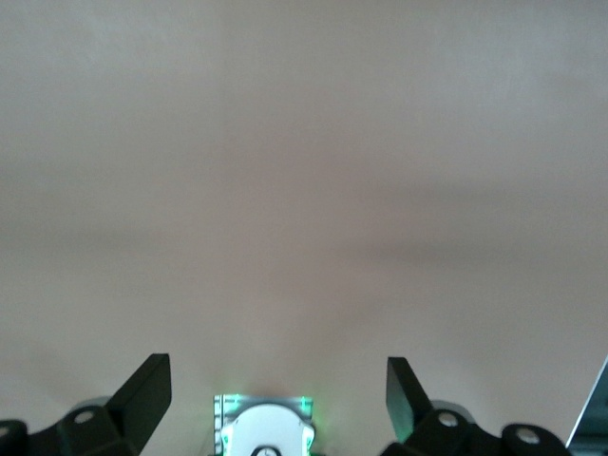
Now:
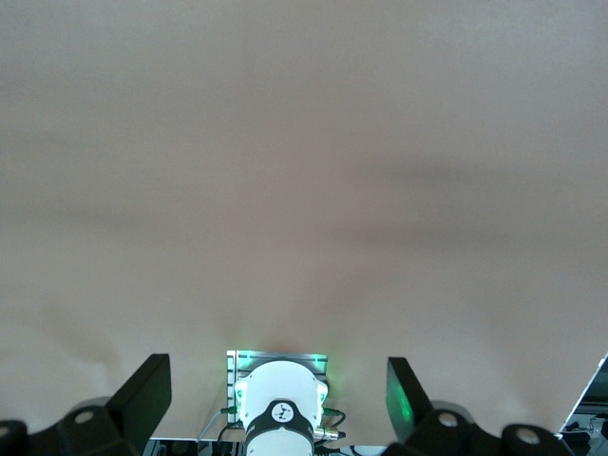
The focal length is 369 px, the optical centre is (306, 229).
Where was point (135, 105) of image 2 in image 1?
[124, 166]
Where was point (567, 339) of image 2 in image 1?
[550, 376]
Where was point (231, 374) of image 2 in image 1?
[218, 419]
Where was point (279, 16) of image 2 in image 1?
[254, 86]
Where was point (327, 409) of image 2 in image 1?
[313, 454]
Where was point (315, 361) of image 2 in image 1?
[302, 404]
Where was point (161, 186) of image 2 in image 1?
[148, 239]
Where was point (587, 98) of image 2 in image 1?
[542, 150]
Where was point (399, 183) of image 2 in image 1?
[373, 231]
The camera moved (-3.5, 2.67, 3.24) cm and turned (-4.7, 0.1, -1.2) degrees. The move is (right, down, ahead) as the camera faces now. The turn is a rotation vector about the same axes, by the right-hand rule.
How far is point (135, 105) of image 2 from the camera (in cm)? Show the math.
In image 1: (124, 166)
Lens distortion: small
Without the rotation = (124, 166) rotated by (4.7, -0.1, 1.2) degrees = (122, 130)
Shift in y = 130 − 105 = 25 px
Pixels from centre = 130 − 229 = -99 px
Depth = (focal length × move down − pixels from centre × move ahead) / shift = (369 × 2.67 − (-99) × 3.24) / 25 = (985.23 − (-320.76)) / 25 = 1305.99 / 25 = 52.2 cm
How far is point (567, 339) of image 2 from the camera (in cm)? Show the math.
In image 1: (550, 376)
Lens distortion: small
Without the rotation = (550, 376) rotated by (4.7, -0.1, 1.2) degrees = (539, 347)
Shift in x = 539 − 567 = -28 px
Pixels from centre = 539 − 306 = 233 px
Depth = (focal length × move right − pixels from centre × move ahead) / shift = (369 × (-3.5) − 233 × 3.24) / (-28) = (-1291.5 − 754.92) / (-28) = -2046.42 / (-28) = 73.1 cm
